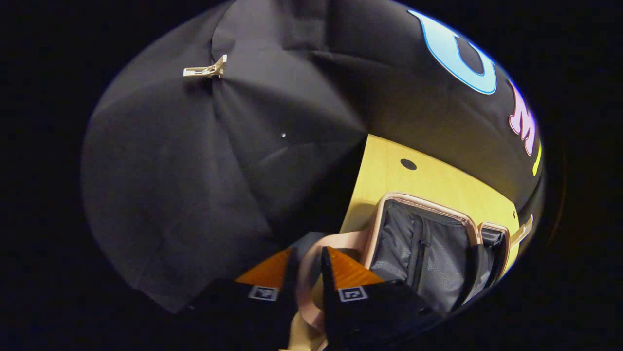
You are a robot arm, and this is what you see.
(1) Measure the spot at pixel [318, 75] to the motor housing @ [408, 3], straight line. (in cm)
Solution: Not in this picture
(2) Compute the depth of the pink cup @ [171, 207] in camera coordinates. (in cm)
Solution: Not in this picture
